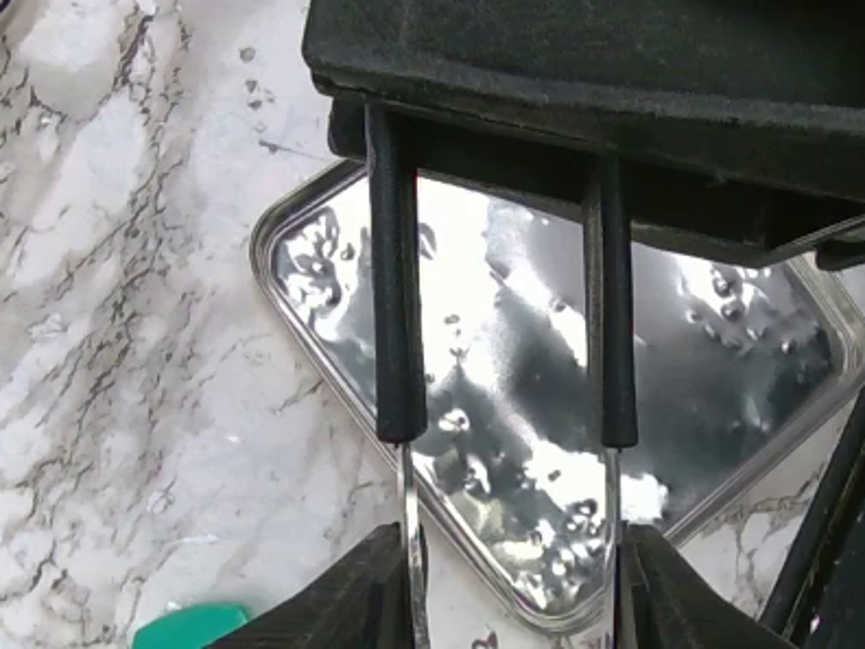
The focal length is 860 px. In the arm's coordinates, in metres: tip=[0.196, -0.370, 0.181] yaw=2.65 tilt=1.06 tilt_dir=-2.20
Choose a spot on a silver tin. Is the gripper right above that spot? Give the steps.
Silver tin: pixel (750, 355)
Going straight down, the gripper lands at: (425, 565)
Offset right in the picture ≈ 0.127 m
Offset up in the picture ≈ 0.084 m
Picture right, in the arm's axes = (cos(yaw), sin(yaw)) = (cos(2.65), sin(2.65)) = (-0.882, 0.472)
Picture up, in the arm's axes = (-sin(yaw), cos(yaw)) = (-0.472, -0.882)
Move = offset right · picture right + offset up · picture up = 0.127 · (-0.882, 0.472) + 0.084 · (-0.472, -0.882) = (-0.152, -0.014) m
Target = tip + move = (0.196, -0.370) + (-0.152, -0.014) = (0.044, -0.384) m
Length of the move = √((-0.152)² + (-0.014)²) = 0.153 m
Lined up (within 0.02 m)? 0.153 ≥ 0.02, so no
